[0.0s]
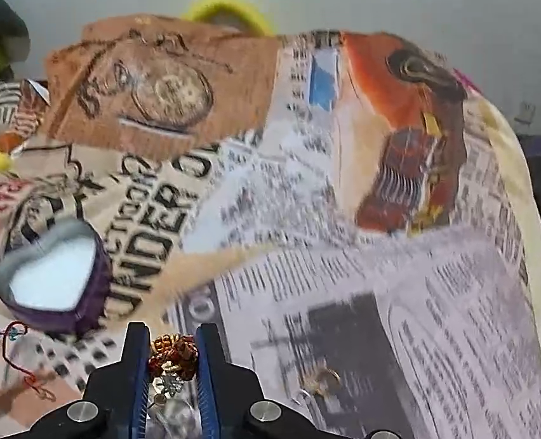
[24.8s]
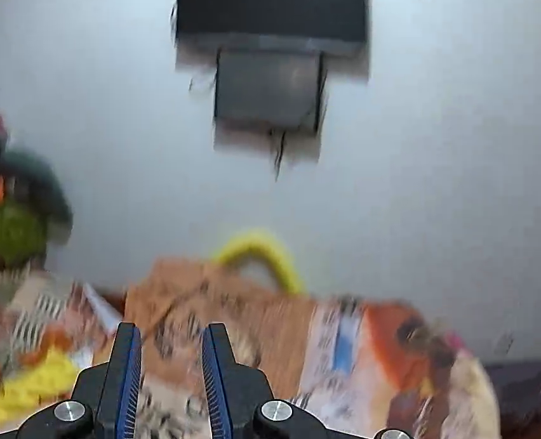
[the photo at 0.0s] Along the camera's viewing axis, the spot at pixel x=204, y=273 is 291 millimeters out.
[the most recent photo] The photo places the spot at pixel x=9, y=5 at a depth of 1509 millimeters.
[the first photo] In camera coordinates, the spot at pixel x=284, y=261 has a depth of 284 millimeters.
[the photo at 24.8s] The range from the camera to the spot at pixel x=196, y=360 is 682 millimeters.
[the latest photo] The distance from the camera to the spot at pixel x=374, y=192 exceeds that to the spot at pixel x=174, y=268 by 599 millimeters.
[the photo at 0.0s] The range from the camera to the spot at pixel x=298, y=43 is 744 millimeters.
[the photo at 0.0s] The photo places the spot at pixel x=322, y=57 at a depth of 695 millimeters.
